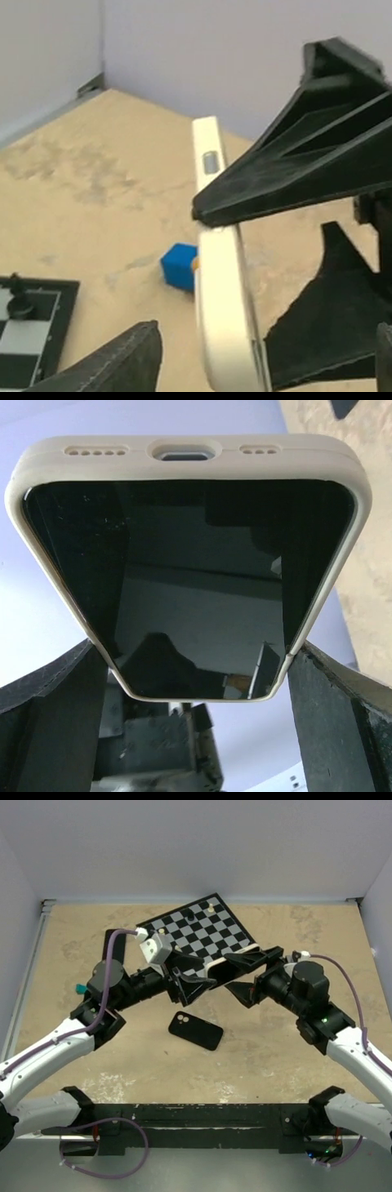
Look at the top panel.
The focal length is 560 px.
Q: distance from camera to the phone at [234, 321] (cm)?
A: About 14.1 cm.
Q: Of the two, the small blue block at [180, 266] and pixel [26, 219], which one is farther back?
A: Pixel [26, 219].
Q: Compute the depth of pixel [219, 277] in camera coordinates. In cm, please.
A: About 15.3 cm.
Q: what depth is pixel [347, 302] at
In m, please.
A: About 0.233 m.
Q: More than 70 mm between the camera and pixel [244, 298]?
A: Yes.
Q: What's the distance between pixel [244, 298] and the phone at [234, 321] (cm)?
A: About 0.8 cm.
